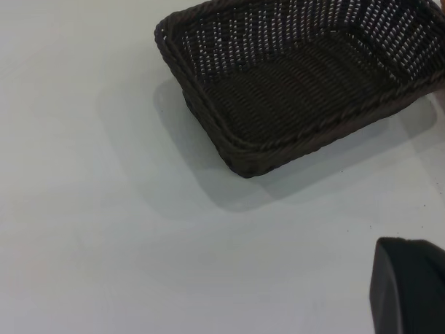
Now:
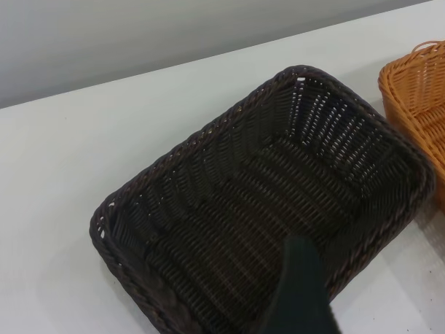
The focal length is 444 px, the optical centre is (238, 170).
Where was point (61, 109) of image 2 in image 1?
out of view
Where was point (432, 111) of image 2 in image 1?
out of view
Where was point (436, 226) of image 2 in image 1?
out of view
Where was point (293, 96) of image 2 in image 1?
out of view
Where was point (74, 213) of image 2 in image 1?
[139, 61]
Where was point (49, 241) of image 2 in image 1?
[114, 76]
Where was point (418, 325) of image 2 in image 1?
[436, 206]
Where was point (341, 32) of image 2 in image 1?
out of view
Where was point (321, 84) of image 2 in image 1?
out of view
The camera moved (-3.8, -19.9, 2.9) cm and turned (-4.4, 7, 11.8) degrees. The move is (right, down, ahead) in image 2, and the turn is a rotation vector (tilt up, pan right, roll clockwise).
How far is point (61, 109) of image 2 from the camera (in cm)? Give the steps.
Match in image 1: out of view, so can't triangulate
Depth by eye ~ 59.0 cm
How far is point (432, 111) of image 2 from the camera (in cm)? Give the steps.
Match in image 1: out of view, so can't triangulate
Depth by eye ~ 60.6 cm
